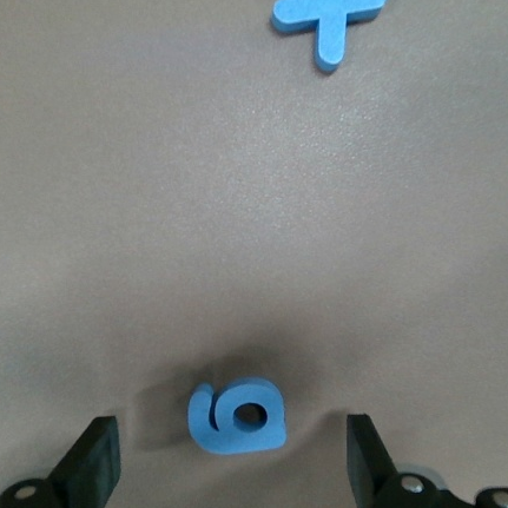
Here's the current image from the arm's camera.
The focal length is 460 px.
jaw alignment to the blue letter located at [238, 419] (mm): right: 2 and up: 5
